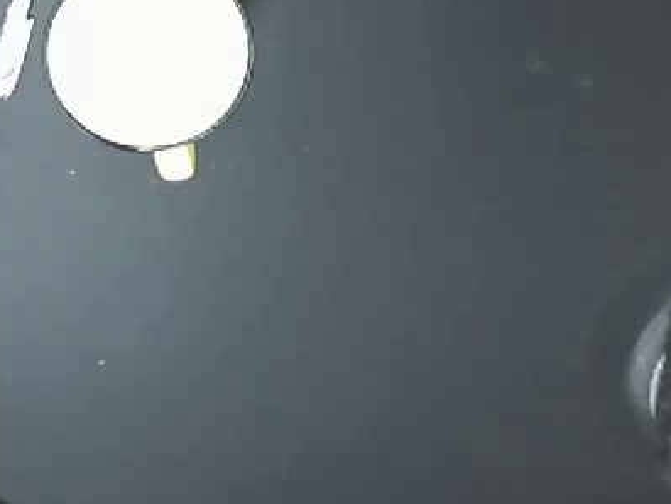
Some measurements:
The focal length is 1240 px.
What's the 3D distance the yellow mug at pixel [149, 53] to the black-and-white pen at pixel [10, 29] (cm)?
11.8 centimetres.
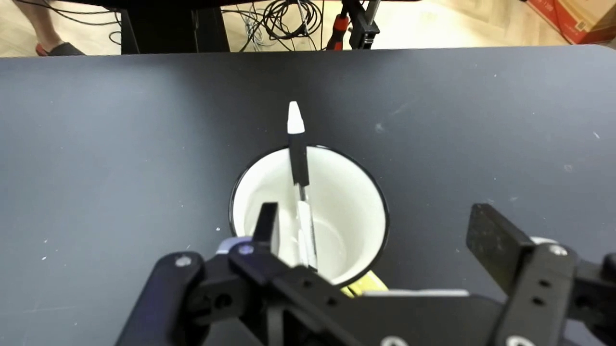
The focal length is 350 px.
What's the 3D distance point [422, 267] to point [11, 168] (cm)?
34.2 centimetres.
